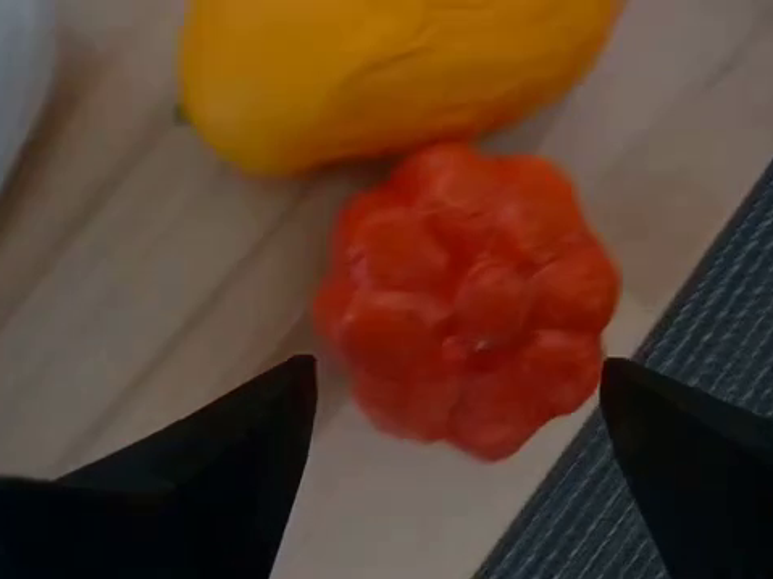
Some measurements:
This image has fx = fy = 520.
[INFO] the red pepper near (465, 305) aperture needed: 6.0 cm
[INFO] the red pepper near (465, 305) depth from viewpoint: 10.6 cm
